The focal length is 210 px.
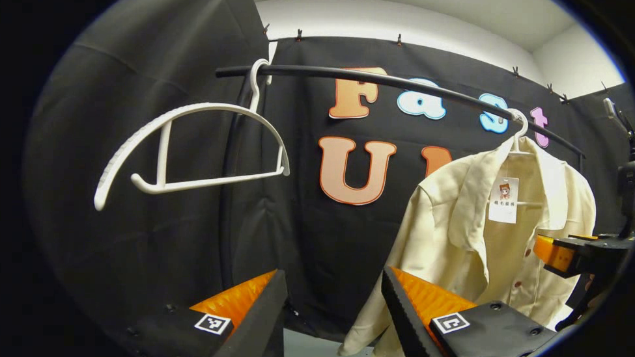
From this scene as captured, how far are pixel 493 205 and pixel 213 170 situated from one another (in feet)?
2.576

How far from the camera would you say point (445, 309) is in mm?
68

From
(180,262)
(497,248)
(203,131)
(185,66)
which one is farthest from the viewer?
(203,131)

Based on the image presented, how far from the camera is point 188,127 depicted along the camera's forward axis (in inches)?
19.68

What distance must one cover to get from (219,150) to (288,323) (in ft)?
4.424

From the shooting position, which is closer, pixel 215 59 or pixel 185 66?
pixel 185 66

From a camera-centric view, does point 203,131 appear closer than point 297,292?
Yes

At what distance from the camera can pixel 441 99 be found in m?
0.843

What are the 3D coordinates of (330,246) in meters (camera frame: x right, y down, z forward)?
(0.061, 0.394, 1.001)

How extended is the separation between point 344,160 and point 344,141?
0.099m

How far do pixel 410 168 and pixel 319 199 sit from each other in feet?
1.519

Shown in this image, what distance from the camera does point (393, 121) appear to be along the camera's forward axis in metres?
0.893

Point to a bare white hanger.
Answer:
(191, 148)

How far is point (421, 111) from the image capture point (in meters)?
0.868

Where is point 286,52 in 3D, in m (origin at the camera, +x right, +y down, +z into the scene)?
(-0.205, -0.853, 1.022)

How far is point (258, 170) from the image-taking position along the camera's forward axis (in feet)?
3.121

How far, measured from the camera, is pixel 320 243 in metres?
1.020

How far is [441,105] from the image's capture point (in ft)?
2.769
